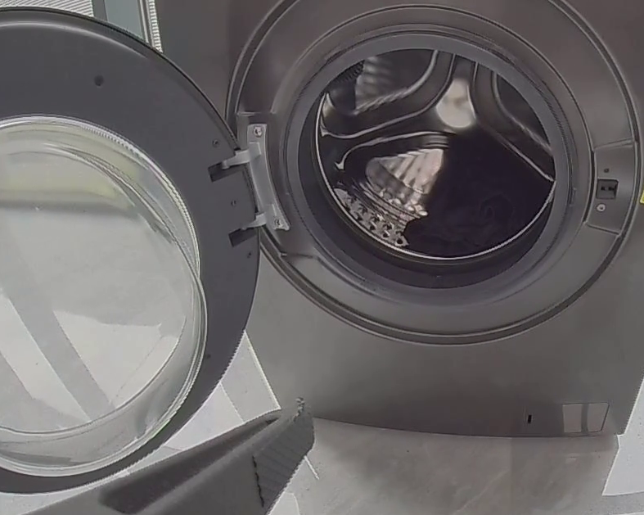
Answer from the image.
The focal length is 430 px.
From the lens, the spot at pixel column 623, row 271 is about 39.0 centimeters away.
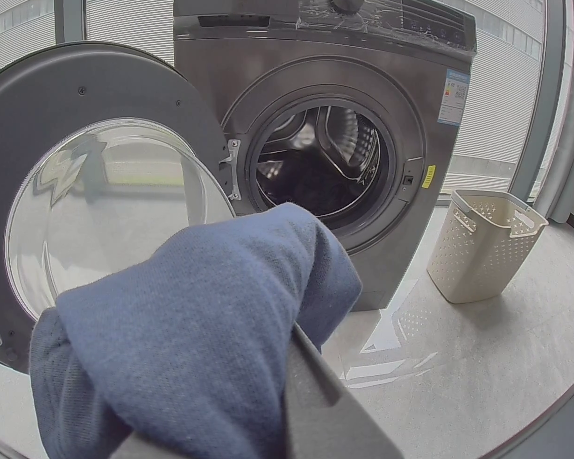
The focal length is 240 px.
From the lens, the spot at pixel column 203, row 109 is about 30.8 centimeters away.
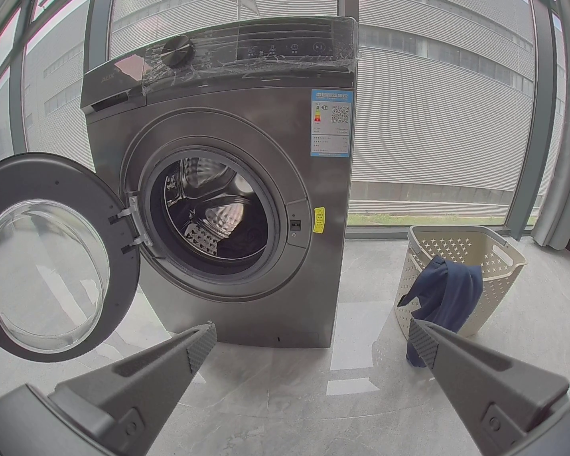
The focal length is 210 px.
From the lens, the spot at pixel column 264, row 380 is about 54.1 centimeters away.
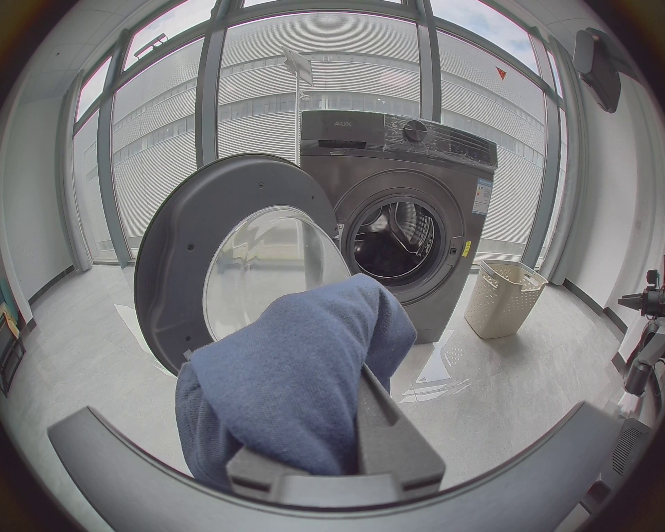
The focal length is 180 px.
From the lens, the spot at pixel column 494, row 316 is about 65.8 centimeters away.
